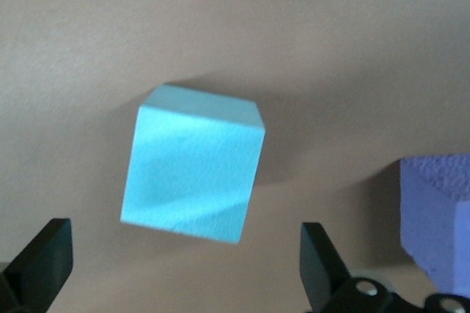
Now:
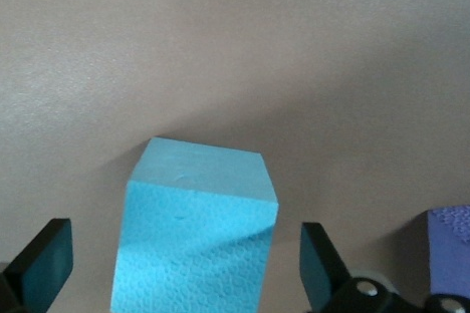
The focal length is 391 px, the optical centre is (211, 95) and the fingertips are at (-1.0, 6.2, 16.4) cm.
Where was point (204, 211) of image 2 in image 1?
[202, 135]
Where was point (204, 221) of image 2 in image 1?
[202, 143]
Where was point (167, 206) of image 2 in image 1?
[170, 129]
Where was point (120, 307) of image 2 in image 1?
[129, 215]
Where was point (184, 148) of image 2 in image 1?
[188, 93]
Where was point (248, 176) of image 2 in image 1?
[242, 112]
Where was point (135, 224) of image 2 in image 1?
[144, 143]
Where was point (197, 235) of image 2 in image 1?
[196, 154]
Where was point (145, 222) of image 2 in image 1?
[152, 142]
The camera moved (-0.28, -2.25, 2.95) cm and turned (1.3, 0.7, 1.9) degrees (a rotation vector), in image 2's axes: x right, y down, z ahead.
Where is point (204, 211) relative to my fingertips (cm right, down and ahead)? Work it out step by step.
Match in image 1: (202, 135)
Lens distortion: small
Without the rotation = (202, 135) rotated by (-1.3, -0.7, -1.9) degrees = (199, 144)
Shift in y = 144 - 211 = -67 px
Pixels from centre = 144 - 95 = 49 px
Depth = (focal length · move down - pixels from centre · move ahead) / shift = (391 · (-2.25) - 49 · 2.95) / (-67) = (-879.75 - 144.55) / (-67) = -1024.3 / (-67) = 15.3 cm
Right of the camera = (x - centre x) · depth / focal length = (204 - 211) · 15.3 / 391 = -0.3 cm
Down from the camera = (y - centre y) · depth / focal length = (211 - 95) · 15.3 / 391 = 4.5 cm
From the fingertips = (right, down, depth) - fingertips = (-0.3, 4.5, 15.3) - (-1.0, 6.2, 16.4) = (0.7, -1.7, -1.1) cm
Between the fingers? maybe
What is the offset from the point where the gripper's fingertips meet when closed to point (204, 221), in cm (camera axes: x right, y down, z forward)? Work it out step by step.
Match in image 1: (202, 143)
Lens distortion: small
Without the rotation = (202, 143) rotated by (-1.3, -0.7, -1.9) degrees = (199, 152)
Shift in y = 152 - 221 = -69 px
Pixels from centre = 152 - 95 = 57 px
Depth = (focal length · move down - pixels from centre · move ahead) / shift = (391 · (-2.25) - 57 · 2.95) / (-69) = (-879.75 - 168.15) / (-69) = -1047.9 / (-69) = 15.2 cm
Right of the camera = (x - centre x) · depth / focal length = (204 - 211) · 15.2 / 391 = -0.3 cm
Down from the camera = (y - centre y) · depth / focal length = (221 - 95) · 15.2 / 391 = 4.9 cm
From the fingertips = (right, down, depth) - fingertips = (-0.3, 4.9, 15.2) - (-1.0, 6.2, 16.4) = (0.7, -1.3, -1.2) cm
Between the fingers? maybe
